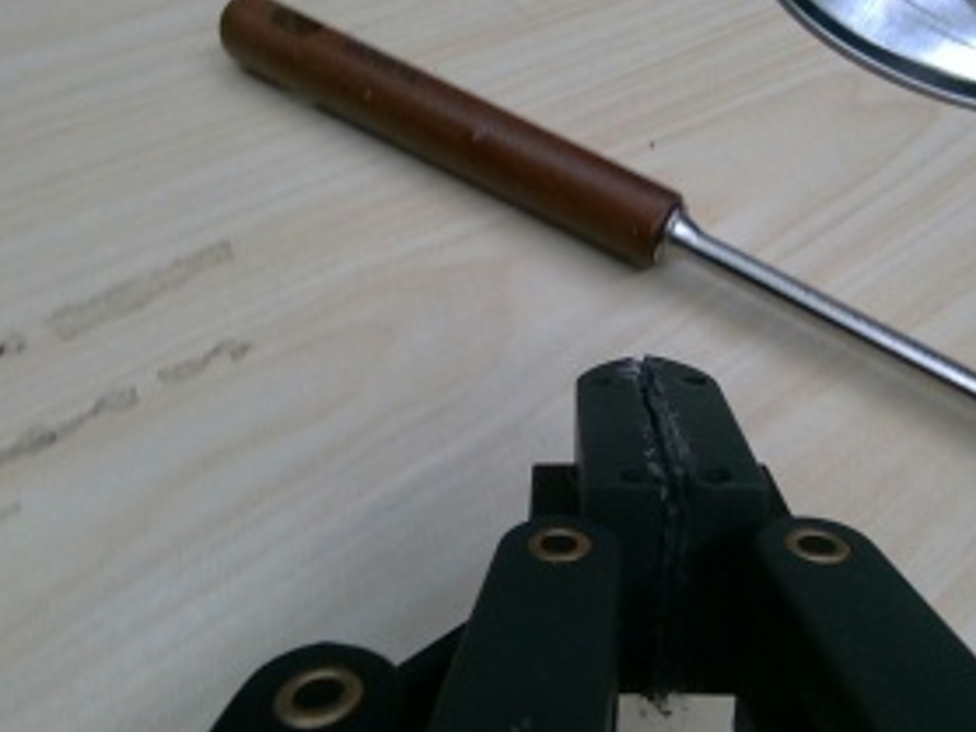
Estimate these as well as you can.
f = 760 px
camera to the brown wooden handle distance pls -> 7 in
